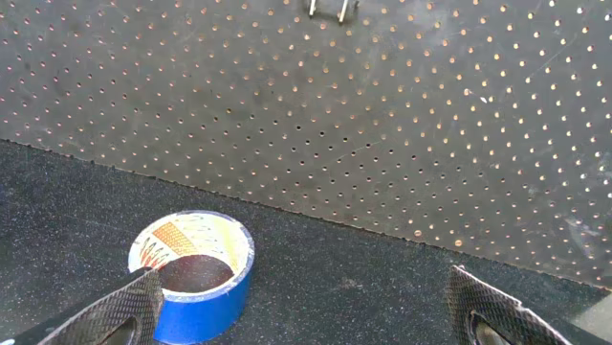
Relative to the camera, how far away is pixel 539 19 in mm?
280

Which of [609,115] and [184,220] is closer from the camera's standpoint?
[184,220]

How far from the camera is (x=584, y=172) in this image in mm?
333

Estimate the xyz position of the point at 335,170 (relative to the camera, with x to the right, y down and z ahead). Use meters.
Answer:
(0.035, -0.006, 0.356)

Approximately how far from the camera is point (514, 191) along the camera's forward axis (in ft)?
1.14

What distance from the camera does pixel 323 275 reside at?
30.6 cm

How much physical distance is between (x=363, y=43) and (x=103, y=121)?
11.77 inches

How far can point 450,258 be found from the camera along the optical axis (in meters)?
0.38

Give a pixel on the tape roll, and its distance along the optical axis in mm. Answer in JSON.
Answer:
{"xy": [196, 271], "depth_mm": 277}

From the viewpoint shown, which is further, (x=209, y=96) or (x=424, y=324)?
(x=209, y=96)

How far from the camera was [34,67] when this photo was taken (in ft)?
1.11

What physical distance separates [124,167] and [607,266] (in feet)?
1.96

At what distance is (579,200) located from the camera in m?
0.35

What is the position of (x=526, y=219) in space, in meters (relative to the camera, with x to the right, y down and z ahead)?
(0.258, 0.052, 0.361)

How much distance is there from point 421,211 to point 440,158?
6.7cm

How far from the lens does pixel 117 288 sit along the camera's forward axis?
3.11 inches

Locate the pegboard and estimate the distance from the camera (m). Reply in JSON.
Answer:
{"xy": [402, 125], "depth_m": 0.329}

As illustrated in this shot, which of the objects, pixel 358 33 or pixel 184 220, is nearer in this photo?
pixel 184 220

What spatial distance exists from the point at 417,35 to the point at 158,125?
28.7 cm
